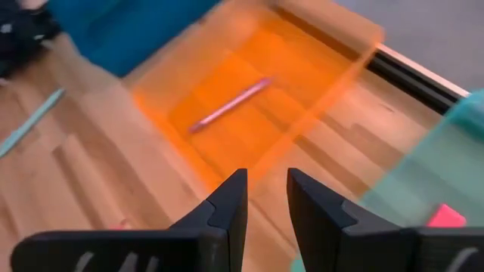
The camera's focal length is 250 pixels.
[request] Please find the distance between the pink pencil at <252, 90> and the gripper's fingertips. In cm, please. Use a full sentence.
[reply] From the end effector fingertips to the pink pencil at <252, 90> it is 24.8 cm.
